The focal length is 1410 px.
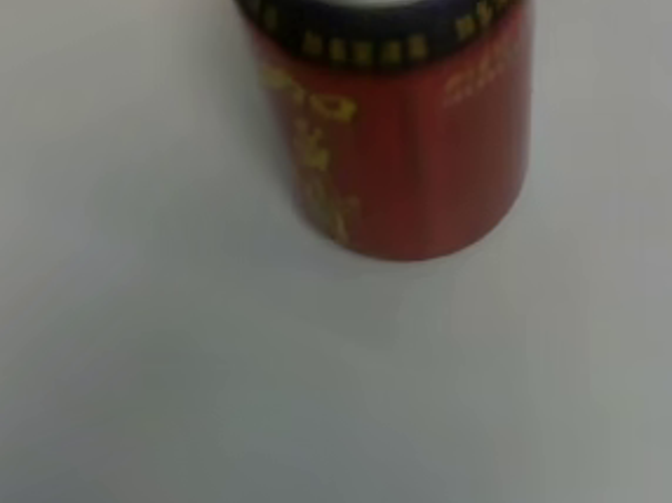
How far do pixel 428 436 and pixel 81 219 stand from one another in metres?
0.108

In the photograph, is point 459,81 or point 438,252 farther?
point 438,252

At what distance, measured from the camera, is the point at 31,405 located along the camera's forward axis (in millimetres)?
350

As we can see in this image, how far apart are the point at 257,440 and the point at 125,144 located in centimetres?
9.2

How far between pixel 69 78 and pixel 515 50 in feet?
0.519

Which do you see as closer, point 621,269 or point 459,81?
point 459,81

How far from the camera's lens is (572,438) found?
332mm

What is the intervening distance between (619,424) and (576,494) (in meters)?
0.021

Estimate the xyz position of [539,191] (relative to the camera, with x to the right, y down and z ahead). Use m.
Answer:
(0.052, -0.016, 0.364)

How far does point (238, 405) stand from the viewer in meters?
0.344

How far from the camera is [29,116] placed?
1.278 ft

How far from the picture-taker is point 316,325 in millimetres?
352

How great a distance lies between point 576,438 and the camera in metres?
0.332

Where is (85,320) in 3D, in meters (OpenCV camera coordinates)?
(-0.062, 0.018, 0.359)

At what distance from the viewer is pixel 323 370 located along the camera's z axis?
0.346 metres

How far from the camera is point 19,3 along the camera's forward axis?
407 mm

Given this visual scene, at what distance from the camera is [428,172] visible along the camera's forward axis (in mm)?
300

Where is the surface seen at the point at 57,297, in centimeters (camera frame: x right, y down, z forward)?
(-7.0, 1.2, 36.3)

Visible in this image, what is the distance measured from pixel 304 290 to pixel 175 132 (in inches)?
2.32

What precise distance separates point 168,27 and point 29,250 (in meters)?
0.074
